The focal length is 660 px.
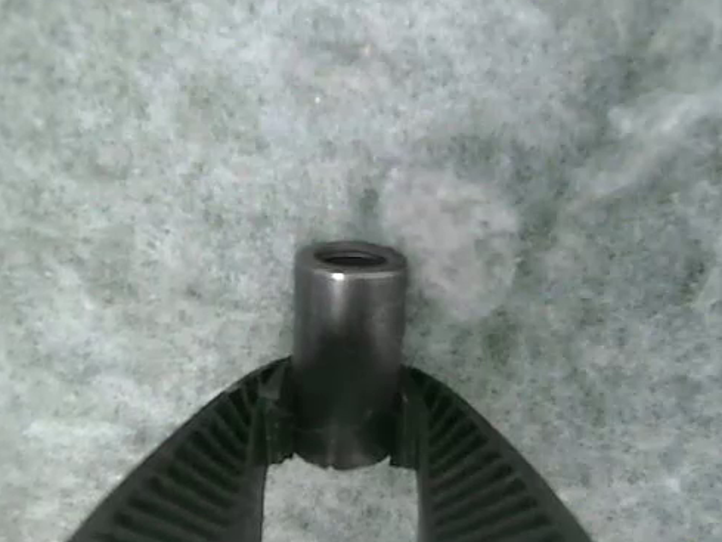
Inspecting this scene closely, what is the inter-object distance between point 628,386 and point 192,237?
9.0 cm

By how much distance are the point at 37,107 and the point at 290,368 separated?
6.7 cm

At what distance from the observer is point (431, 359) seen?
0.13 metres

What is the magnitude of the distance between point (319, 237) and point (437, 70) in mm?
39

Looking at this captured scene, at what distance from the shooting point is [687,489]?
133 millimetres

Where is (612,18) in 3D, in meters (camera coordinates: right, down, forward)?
(0.047, -0.047, 0.123)

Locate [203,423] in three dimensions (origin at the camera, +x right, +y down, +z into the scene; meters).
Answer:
(-0.025, 0.024, 0.107)

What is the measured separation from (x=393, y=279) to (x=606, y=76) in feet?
0.19

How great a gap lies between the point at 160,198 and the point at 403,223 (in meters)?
0.05

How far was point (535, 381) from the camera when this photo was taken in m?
0.13

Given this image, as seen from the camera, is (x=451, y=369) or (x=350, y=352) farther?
(x=451, y=369)

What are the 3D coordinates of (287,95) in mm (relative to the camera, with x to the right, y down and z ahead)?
(-14, -33, 126)

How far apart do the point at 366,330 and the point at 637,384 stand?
5.9 centimetres

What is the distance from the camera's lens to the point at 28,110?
127mm

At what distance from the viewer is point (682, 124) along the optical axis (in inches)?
4.90

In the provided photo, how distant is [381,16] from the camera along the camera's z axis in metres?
0.12

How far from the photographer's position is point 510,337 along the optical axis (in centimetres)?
13.0

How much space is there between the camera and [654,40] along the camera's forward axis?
0.12 meters

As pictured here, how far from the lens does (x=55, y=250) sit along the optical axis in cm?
13.0
